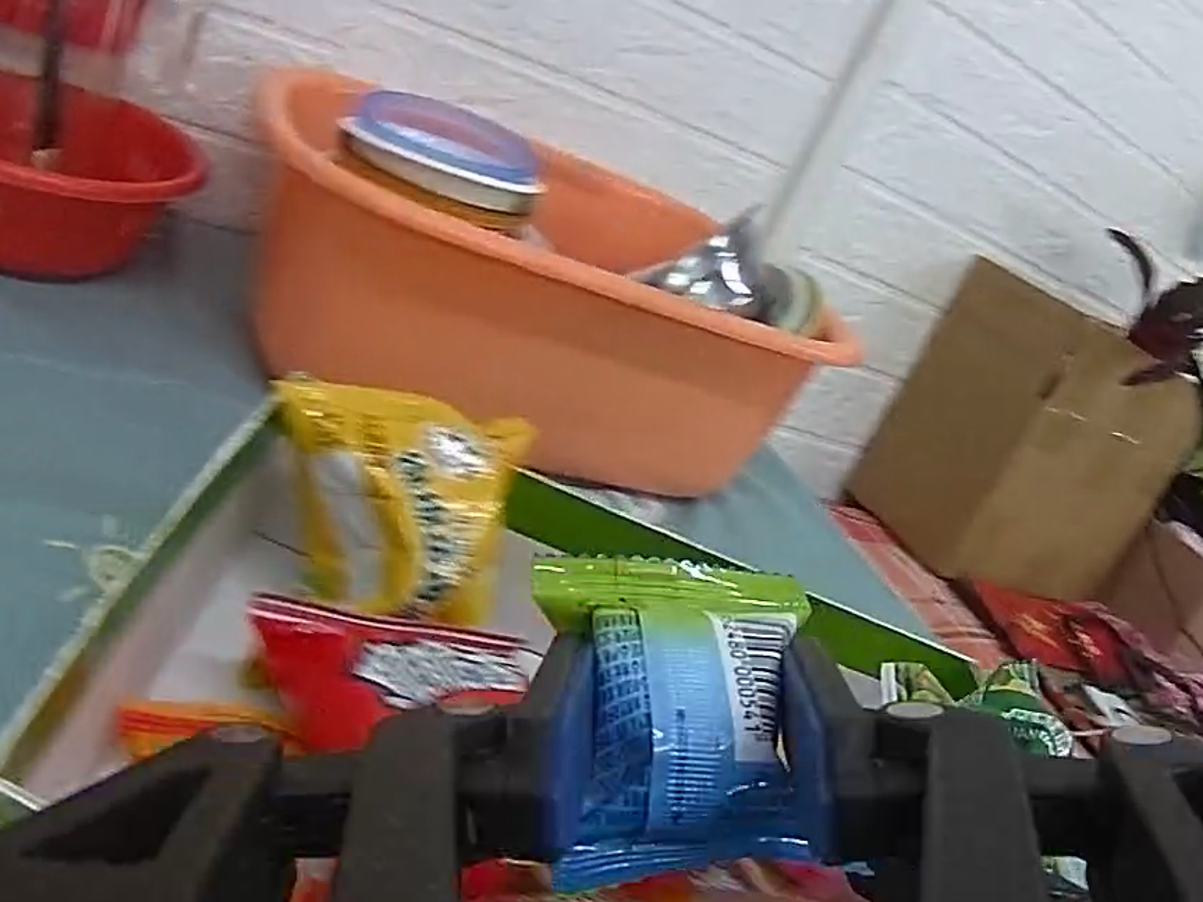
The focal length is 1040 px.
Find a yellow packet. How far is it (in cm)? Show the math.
Location: (403, 487)
Opposite edges: (295, 480), (501, 529)
Size in pixels = sqrt((501 - 295)^2 + (529 - 480)^2) = 212 px
Real size ≈ 6.3 cm
Depth = focal length * real size / size in pixels = 1040 * 6.3 / 212 = 30.9 cm
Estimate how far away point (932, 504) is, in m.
0.851
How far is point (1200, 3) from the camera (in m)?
0.825
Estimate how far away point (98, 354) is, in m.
0.395
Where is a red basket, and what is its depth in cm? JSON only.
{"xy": [2, 210], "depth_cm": 38.3}
